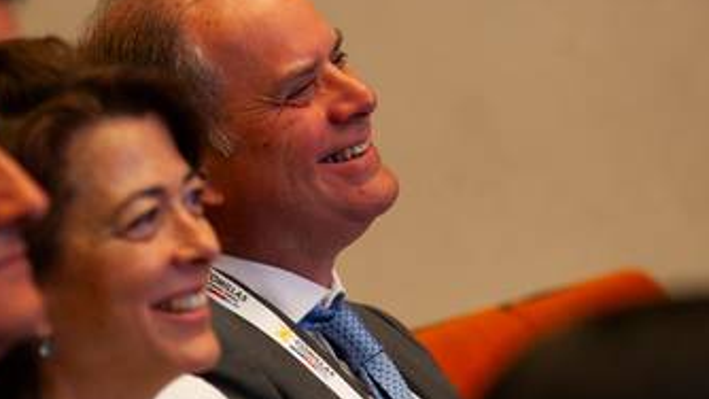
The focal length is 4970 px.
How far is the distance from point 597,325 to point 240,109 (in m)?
3.59

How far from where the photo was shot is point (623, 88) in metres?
11.4

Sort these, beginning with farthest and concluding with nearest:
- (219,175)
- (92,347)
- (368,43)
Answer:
(368,43), (219,175), (92,347)

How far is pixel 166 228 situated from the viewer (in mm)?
5538

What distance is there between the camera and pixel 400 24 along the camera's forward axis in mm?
11190

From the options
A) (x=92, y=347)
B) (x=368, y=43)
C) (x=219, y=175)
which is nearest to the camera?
(x=92, y=347)

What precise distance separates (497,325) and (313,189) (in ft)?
4.34

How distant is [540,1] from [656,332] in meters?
8.02

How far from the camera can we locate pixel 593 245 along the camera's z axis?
1150 cm

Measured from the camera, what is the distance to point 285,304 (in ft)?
22.3

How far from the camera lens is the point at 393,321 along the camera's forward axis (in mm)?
7566

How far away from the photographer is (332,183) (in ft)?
22.8

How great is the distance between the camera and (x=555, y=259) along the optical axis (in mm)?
11503

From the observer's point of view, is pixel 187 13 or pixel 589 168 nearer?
pixel 187 13

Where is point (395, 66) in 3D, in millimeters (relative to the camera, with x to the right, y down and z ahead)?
(93, -298, 11182)

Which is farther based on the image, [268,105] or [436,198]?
[436,198]

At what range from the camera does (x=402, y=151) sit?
11283 mm

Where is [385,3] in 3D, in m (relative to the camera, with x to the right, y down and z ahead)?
(0.07, -0.44, 11.17)

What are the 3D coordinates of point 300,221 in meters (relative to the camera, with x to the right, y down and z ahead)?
(-0.07, 0.03, 6.88)

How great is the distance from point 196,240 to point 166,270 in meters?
0.11

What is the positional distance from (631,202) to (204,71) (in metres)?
4.55

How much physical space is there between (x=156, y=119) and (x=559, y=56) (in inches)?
226

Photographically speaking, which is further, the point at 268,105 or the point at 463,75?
the point at 463,75
